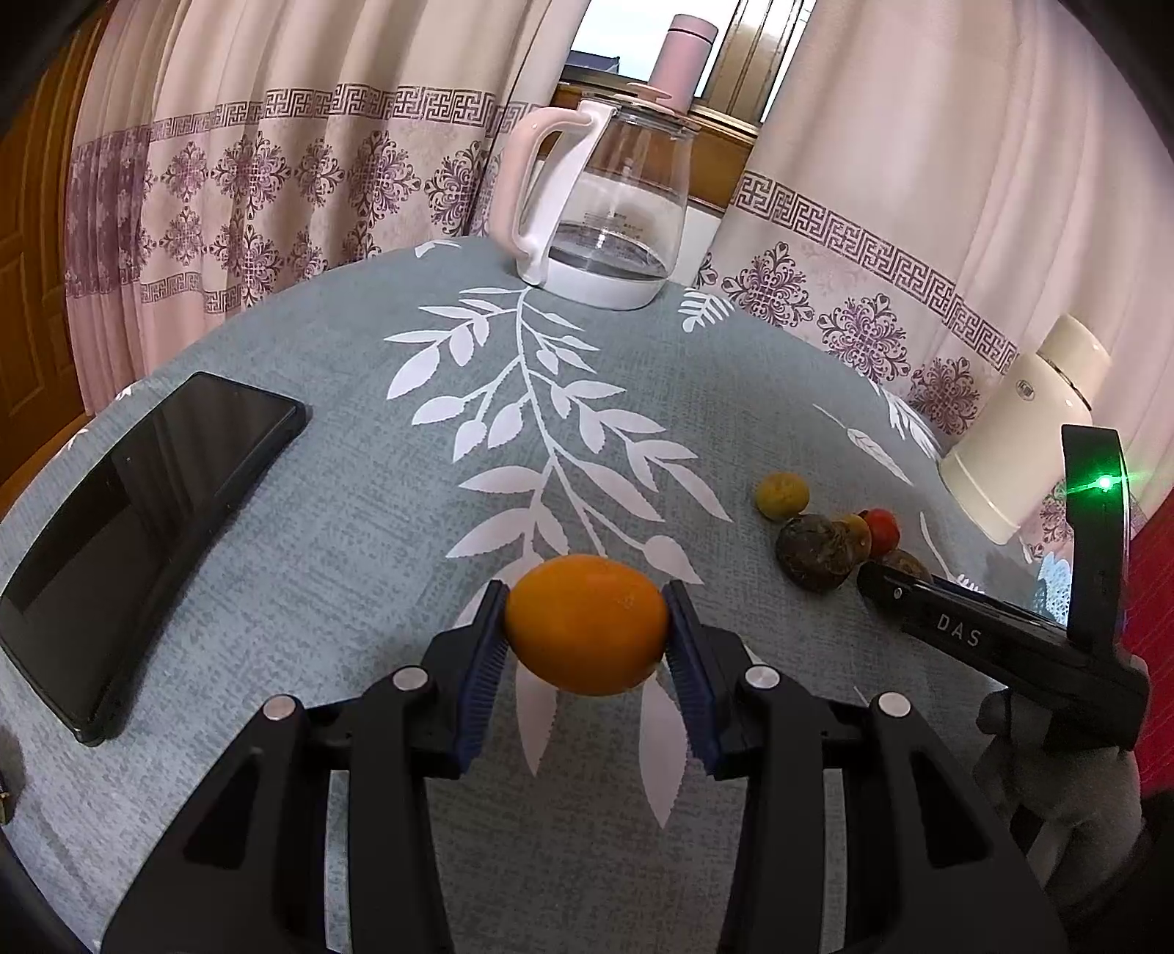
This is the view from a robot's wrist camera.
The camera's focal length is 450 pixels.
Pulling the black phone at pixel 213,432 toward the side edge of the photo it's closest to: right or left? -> Left.
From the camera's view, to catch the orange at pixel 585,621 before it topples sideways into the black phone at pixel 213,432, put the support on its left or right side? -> Left.
